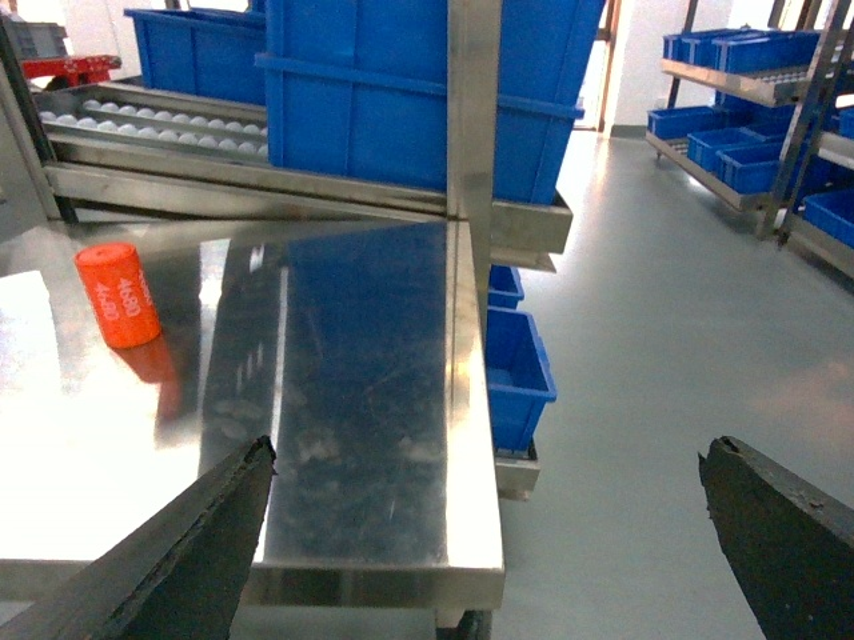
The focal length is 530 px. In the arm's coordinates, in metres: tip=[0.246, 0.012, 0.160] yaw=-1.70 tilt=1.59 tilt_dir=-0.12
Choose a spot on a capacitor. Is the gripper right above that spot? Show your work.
Capacitor: pixel (118, 295)
Going straight down, the gripper lands: below the image
Error right in the image ≈ -0.285 m
Error up in the image ≈ 0.323 m
Image right, in the arm's axes = (cos(yaw), sin(yaw)) = (cos(-1.70), sin(-1.70)) = (-0.129, -0.992)
Image up, in the arm's axes = (-sin(yaw), cos(yaw)) = (0.992, -0.129)
Move = error right × image right + error up × image up = -0.285 × (-0.129, -0.992) + 0.323 × (0.992, -0.129) = (0.357, 0.241) m
Target = tip + move = (0.246, 0.012) + (0.357, 0.241) = (0.603, 0.253) m
Length of the move = √(0.357² + 0.241²) = 0.431 m
Lined up (within 0.02 m)? 0.431 ≥ 0.02, so no
